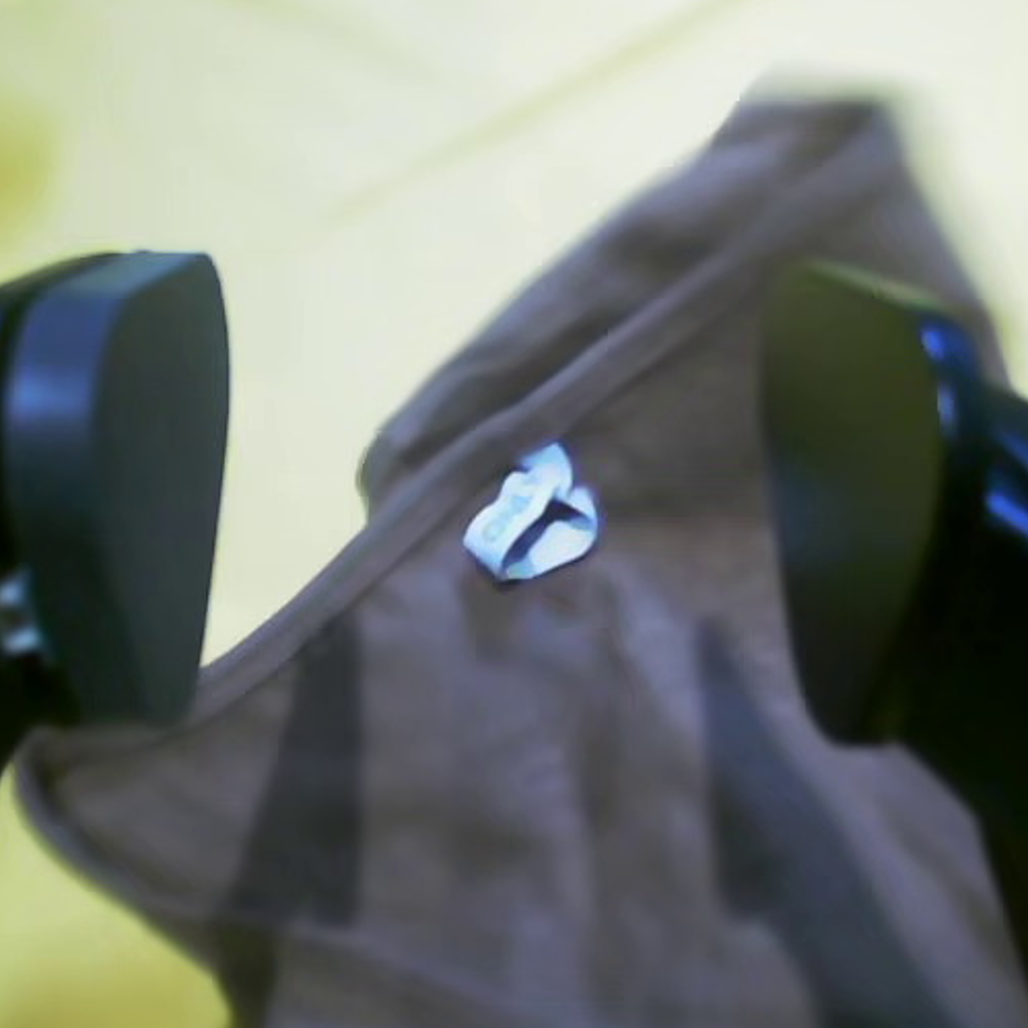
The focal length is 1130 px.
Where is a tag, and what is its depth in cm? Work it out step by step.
Pixel: (534, 528)
Edges: (476, 558), (584, 486)
Apparent size = √((584 - 476)² + (558 - 486)²) = 130 px
Actual size ≈ 2.9 cm
Distance = focal length × actual size / apparent size = 1130 × 2.9 / 130 = 25.2 cm
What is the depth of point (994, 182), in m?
0.275
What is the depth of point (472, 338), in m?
0.275
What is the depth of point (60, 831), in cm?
24.2
